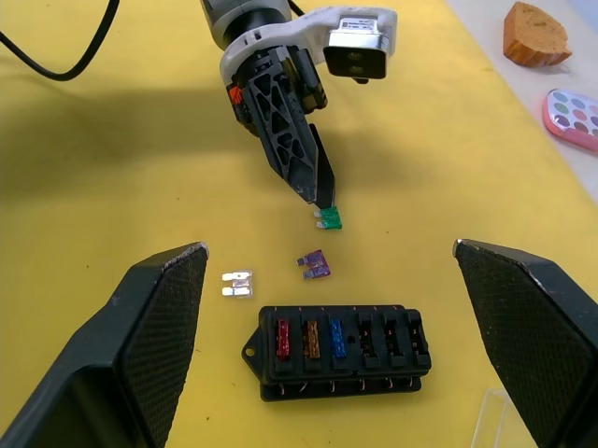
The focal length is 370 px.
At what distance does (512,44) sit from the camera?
45.6cm

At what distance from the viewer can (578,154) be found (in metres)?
0.397

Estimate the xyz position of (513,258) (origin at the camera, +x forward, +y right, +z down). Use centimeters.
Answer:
(7.9, 4.5, 0.8)

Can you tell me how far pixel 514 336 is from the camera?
0.078 m

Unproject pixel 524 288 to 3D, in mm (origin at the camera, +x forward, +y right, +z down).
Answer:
(73, 44, 14)

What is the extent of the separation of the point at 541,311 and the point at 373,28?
20.2 cm

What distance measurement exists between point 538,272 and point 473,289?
0.085 feet

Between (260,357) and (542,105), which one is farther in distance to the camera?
(542,105)

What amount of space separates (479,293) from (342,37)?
0.184 metres

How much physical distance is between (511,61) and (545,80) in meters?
0.046

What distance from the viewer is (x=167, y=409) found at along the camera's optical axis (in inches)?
2.89

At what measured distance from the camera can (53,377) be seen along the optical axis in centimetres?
5.4

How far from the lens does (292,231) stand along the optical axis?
260 mm

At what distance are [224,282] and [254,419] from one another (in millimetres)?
78

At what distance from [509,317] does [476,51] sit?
17.32 inches

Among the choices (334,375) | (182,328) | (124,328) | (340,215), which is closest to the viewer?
(124,328)

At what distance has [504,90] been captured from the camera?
15.90 inches

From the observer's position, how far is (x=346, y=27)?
0.737ft

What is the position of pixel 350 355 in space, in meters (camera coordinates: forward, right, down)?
(0.195, 0.026, 0.071)

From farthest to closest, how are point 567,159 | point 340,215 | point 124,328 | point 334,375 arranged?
point 567,159 > point 340,215 > point 334,375 > point 124,328

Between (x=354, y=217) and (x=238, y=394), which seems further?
(x=354, y=217)

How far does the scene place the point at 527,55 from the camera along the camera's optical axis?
17.95 inches

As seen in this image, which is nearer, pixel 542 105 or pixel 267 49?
pixel 267 49
